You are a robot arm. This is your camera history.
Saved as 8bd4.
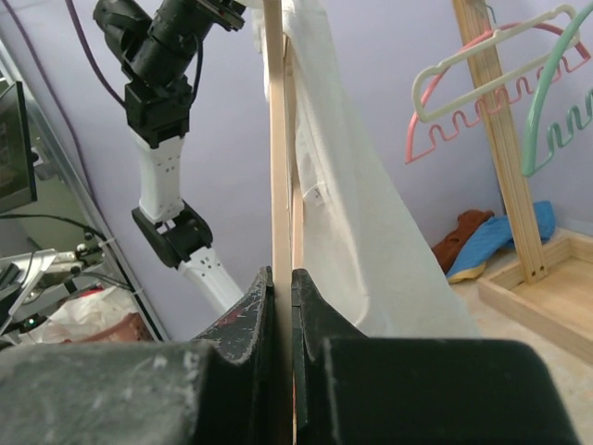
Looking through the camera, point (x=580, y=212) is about 86 cm away.
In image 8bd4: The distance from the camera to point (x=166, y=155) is 54 cm.
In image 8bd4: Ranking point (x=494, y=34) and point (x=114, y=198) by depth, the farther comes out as point (x=114, y=198).
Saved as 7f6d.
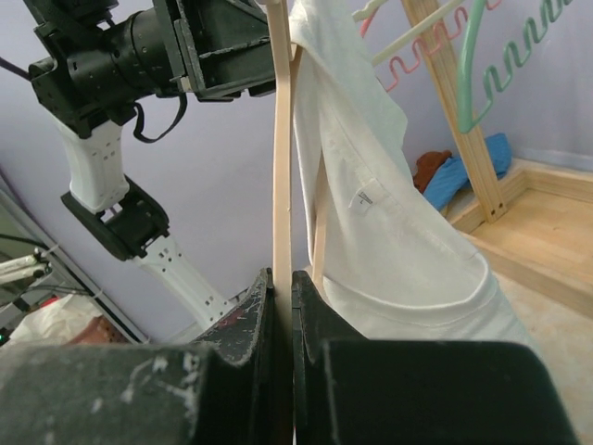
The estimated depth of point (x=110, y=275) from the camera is 83 cm.
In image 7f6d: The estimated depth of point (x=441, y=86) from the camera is 59 cm.
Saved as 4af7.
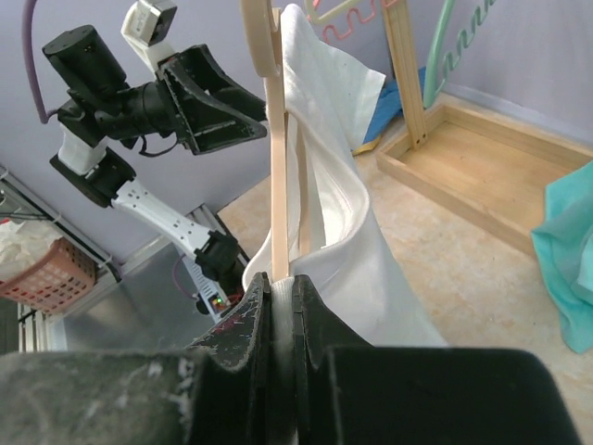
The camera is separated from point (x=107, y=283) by 96 cm.
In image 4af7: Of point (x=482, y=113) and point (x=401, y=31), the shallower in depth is point (x=401, y=31).
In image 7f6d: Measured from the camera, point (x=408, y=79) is 90 cm away.
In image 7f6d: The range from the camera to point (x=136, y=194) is 55 cm.
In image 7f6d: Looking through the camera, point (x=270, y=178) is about 88 cm away.
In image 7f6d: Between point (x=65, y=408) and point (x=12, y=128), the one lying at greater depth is point (x=12, y=128).
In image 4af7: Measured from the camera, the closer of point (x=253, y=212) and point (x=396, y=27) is point (x=396, y=27).
